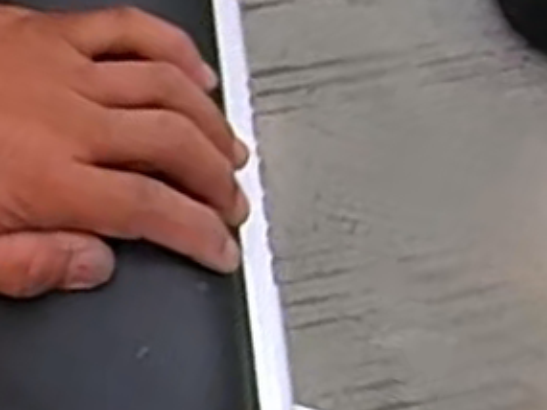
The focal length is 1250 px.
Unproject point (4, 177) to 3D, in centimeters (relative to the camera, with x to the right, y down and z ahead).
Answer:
(-10.0, -1.0, 45.6)

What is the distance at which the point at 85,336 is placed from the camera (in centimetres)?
48.4

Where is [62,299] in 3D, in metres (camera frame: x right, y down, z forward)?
(-0.083, 0.037, 0.488)

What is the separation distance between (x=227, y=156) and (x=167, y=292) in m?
0.059

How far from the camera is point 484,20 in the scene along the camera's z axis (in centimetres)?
126.3

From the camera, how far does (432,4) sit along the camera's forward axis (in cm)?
126.9

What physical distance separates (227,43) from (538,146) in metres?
0.689

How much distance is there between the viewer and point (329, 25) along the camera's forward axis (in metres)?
1.250

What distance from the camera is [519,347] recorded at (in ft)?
3.656

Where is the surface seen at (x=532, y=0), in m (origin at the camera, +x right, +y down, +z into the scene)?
(0.252, -0.200, 1.230)

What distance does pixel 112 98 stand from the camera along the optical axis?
483 mm

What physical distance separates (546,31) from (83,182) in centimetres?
85.9

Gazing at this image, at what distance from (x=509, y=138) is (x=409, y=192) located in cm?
11.3

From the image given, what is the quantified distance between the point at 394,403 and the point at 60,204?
68.6cm

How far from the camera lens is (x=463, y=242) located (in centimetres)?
116.0

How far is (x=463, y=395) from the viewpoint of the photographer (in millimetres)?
1100

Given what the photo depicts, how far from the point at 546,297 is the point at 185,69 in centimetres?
70.8

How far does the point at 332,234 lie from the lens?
3.821 ft
